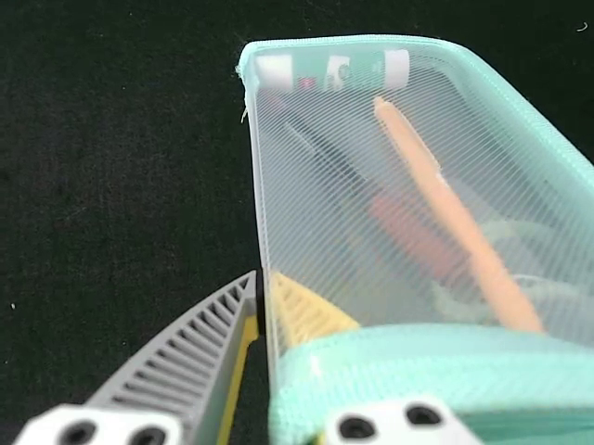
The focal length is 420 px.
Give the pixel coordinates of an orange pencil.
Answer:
(445,213)

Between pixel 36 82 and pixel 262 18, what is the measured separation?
11.5 cm

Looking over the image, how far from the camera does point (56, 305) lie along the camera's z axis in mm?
200

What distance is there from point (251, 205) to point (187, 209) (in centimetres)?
3.1

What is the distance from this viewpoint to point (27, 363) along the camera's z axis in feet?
0.652

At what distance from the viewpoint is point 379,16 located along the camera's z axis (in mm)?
209

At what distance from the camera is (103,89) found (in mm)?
208

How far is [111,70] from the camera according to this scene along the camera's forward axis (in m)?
0.208

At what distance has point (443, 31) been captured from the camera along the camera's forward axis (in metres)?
0.208

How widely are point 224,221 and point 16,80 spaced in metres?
0.125

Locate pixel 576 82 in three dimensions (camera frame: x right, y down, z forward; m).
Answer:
(0.141, -0.066, 0.206)

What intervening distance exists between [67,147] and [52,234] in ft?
0.138

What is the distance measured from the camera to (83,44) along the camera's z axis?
0.209 m

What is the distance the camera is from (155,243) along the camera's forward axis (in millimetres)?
202

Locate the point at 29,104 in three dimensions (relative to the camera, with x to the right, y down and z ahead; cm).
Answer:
(-12.6, -5.5, 20.7)
